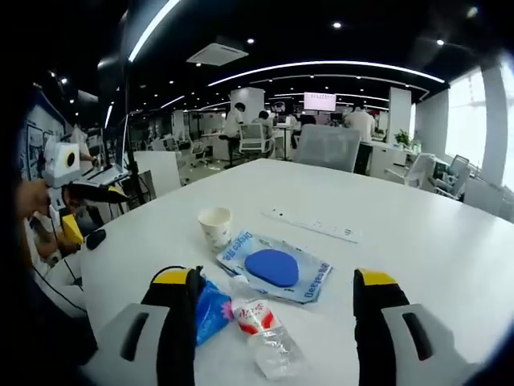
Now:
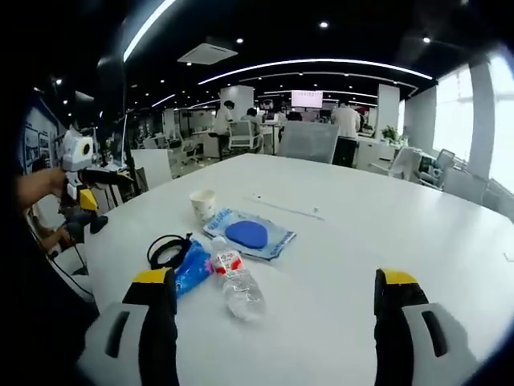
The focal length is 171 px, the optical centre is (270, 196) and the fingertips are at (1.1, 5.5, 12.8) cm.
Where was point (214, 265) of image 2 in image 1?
[236, 318]
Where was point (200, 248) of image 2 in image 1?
[216, 291]
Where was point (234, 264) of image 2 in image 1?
[266, 320]
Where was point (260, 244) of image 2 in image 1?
[290, 282]
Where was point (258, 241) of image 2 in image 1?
[287, 278]
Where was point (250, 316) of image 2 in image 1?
[287, 378]
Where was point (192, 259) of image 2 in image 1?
[206, 304]
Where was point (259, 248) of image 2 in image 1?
[288, 286]
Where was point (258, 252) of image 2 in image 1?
[289, 294]
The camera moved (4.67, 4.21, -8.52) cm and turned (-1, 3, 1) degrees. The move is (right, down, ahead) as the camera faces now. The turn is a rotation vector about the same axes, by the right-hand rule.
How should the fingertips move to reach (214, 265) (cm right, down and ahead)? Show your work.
Same point in image 1: (236, 318)
Lens distortion: too large to triangulate
Estimated depth ≈ 27.0 cm
Right of the camera ≈ -10.0 cm
Down from the camera ≈ 12.2 cm
From the fingertips = (right, down, depth) - fingertips = (-10.0, 12.2, 27.0) - (1.1, 5.5, 12.8) = (-11.1, 6.7, 14.2) cm
Between the fingers? no
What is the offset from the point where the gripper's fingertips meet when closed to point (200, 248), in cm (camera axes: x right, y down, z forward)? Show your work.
Same point in image 1: (216, 291)
Lens distortion: too large to triangulate
Estimated depth ≈ 31.6 cm
Right of the camera ≈ -14.4 cm
Down from the camera ≈ 10.8 cm
From the fingertips = (right, down, depth) - fingertips = (-14.4, 10.8, 31.6) - (1.1, 5.5, 12.8) = (-15.5, 5.3, 18.8) cm
Between the fingers? no
